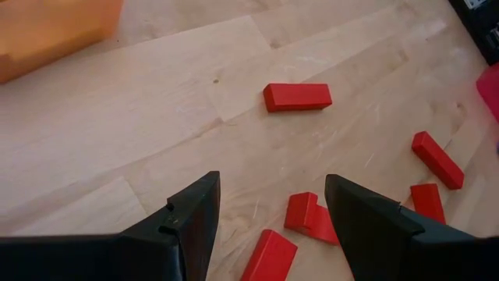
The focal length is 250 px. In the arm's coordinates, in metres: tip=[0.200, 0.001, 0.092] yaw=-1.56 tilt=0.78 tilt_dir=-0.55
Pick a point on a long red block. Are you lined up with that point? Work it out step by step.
Long red block: at (425, 194)
Spot straight below the gripper: (201, 201)
Offset right in the image ≈ 0.276 m
Offset up in the image ≈ 0.013 m
Image right, in the arm's axes = (cos(yaw), sin(yaw)) = (cos(-1.56), sin(-1.56)) = (0.011, -1.000)
Image up, in the arm's axes = (-sin(yaw), cos(yaw)) = (1.000, 0.011)
Move = offset right × image right + offset up × image up = 0.276 × (0.011, -1.000) + 0.013 × (1.000, 0.011) = (0.016, -0.276) m
New position = tip + move = (0.200, 0.001) + (0.016, -0.276) = (0.216, -0.275) m
Distance to move = √(0.016² + (-0.276)²) = 0.276 m
Lined up (within 0.02 m)? 0.276 ≥ 0.02, so no
